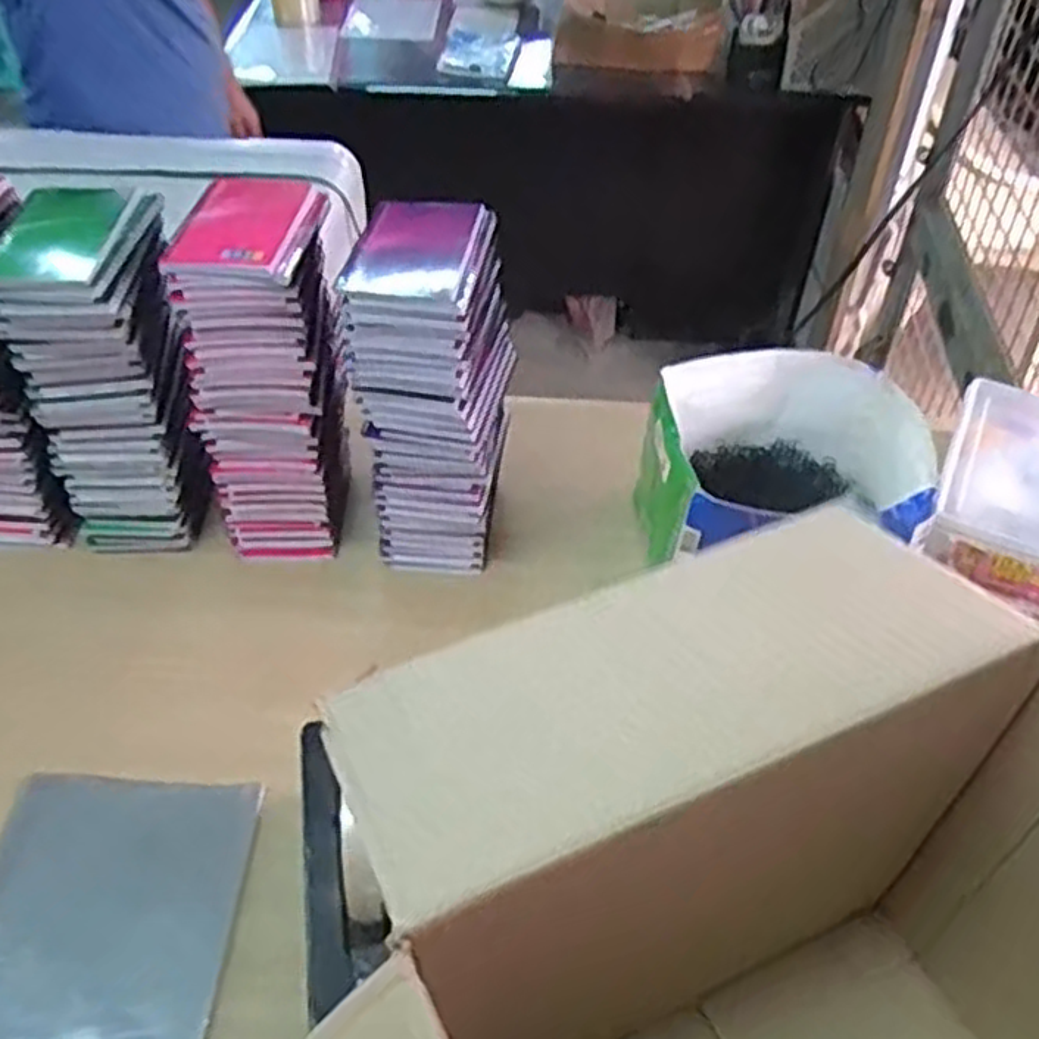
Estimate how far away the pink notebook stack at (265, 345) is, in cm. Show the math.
Edges: (239, 178), (274, 559)
Actual span ≈ 34.6 cm
Span in the image = √((274 - 239)² + (559 - 178)²) = 383 px
Focal length ≈ 950 px
Depth = focal length · actual span / span in the image = 950 · 34.6 / 383 = 85.8 cm
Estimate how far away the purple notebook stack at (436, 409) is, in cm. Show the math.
Edges: (407, 201), (459, 573)
Actual span ≈ 31.8 cm
Span in the image = √((459 - 407)² + (573 - 201)²) = 376 px
Depth = focal length · actual span / span in the image = 950 · 31.8 / 376 = 80.3 cm
